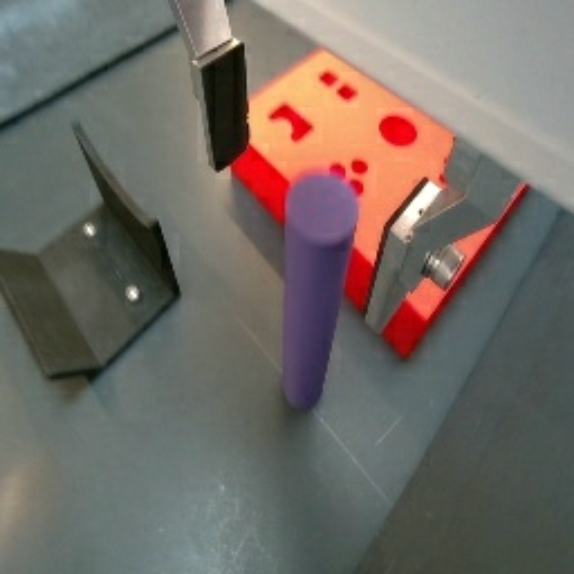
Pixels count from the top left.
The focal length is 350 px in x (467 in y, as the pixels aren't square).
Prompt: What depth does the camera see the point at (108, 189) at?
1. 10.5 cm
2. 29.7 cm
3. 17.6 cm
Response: 2

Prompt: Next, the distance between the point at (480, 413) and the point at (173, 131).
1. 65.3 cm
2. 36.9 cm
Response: 2

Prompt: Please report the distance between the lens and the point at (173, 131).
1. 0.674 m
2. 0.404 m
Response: 2

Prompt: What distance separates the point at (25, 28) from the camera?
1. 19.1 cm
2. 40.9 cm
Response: 2

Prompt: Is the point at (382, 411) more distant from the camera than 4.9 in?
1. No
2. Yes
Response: 2

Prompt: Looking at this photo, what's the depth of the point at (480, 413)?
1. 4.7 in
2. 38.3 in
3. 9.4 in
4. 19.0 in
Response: 3

